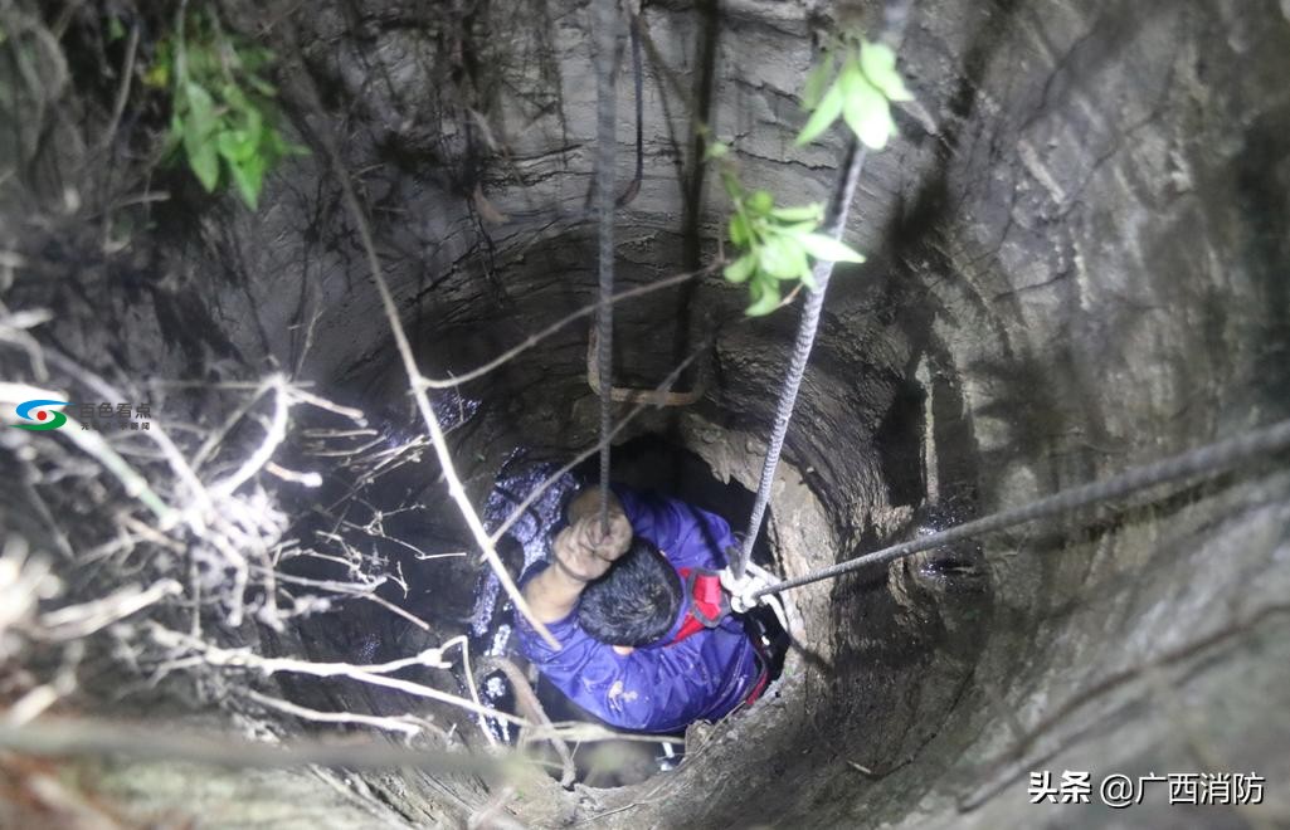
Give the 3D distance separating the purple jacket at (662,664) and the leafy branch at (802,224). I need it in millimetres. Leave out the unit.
1322

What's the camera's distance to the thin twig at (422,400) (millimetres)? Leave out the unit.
1025

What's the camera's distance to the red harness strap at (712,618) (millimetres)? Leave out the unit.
2020

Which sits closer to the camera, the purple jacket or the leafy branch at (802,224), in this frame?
leafy branch

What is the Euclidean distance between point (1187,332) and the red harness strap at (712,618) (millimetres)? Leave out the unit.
1235

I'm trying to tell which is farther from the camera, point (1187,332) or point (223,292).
point (223,292)

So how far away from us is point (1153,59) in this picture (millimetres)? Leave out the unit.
961

